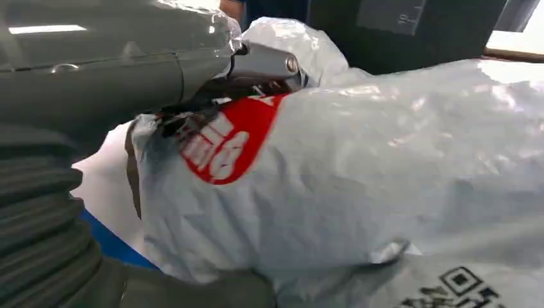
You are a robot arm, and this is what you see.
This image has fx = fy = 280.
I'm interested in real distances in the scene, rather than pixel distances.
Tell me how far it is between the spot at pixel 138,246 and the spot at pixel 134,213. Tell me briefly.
That's roughly 2.4 centimetres.
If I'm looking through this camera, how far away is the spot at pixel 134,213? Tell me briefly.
Around 14.7 centimetres.
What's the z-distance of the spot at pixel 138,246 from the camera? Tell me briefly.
Roughly 12.9 centimetres from the viewpoint.
